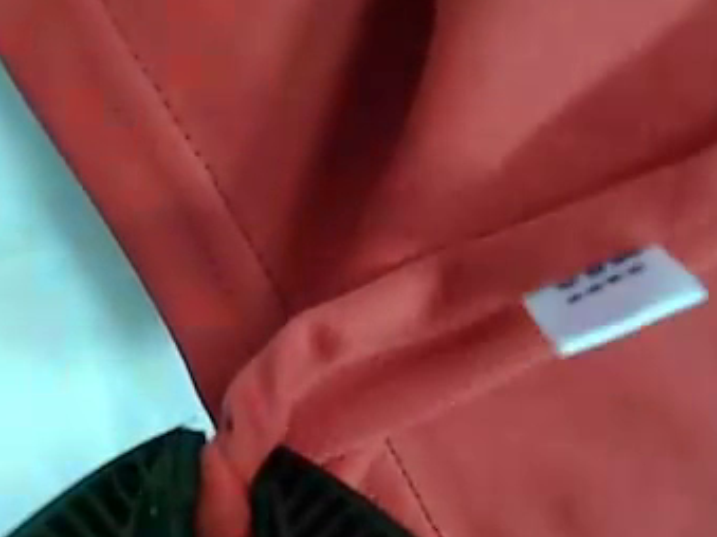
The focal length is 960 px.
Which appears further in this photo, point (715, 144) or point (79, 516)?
point (715, 144)

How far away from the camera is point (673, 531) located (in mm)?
176

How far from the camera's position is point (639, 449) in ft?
0.569

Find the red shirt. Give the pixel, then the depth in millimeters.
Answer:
[544, 96], 150 millimeters

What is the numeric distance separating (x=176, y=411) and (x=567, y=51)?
0.084 m

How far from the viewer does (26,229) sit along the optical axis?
145mm

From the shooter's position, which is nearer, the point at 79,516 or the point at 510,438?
the point at 79,516

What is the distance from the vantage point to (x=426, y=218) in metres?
0.150

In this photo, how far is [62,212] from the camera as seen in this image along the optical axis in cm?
14.6

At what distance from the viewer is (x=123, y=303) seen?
152 mm

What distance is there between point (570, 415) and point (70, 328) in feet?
0.283

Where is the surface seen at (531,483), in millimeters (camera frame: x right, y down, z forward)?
(30, 37, 171)

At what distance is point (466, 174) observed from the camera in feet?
0.491

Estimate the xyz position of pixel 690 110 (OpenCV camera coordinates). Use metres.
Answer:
(0.051, -0.024, 0.158)

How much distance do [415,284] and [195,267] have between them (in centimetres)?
3.3

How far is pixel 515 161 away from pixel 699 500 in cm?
7.2

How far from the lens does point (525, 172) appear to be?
0.153 meters
